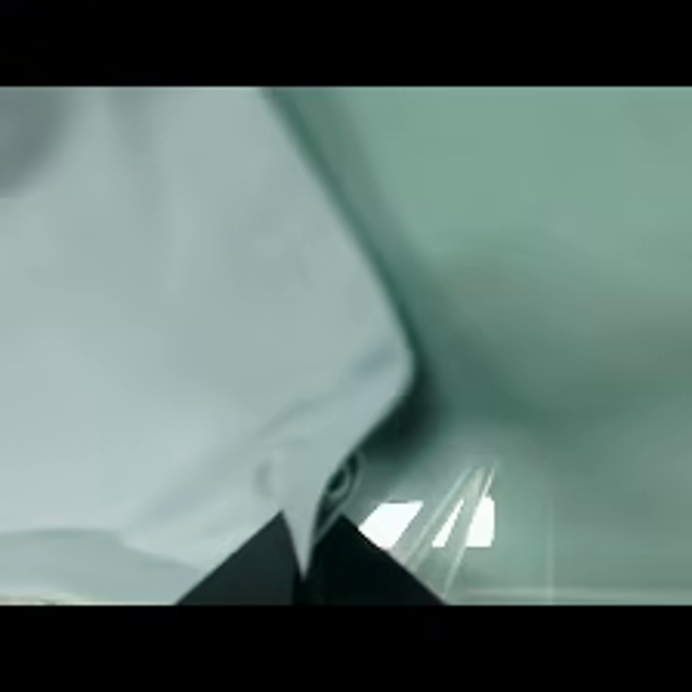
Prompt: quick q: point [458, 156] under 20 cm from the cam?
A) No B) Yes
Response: B)

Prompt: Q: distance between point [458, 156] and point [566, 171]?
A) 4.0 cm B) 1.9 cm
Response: B)

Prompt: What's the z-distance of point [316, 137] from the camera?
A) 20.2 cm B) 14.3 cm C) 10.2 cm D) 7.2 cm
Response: B)

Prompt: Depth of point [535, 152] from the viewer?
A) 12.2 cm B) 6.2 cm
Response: A)

